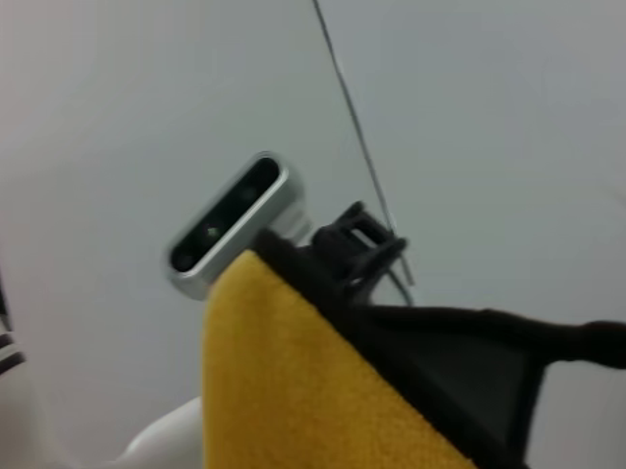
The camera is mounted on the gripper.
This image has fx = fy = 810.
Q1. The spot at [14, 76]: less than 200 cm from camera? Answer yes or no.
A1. yes

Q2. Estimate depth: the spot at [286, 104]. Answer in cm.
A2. 85.0 cm

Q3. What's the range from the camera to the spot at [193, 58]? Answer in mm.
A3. 870 mm

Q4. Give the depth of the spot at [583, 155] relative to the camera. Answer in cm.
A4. 80.3 cm

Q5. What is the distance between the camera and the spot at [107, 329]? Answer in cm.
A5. 81.2 cm

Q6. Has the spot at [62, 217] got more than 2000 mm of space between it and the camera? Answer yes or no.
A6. no

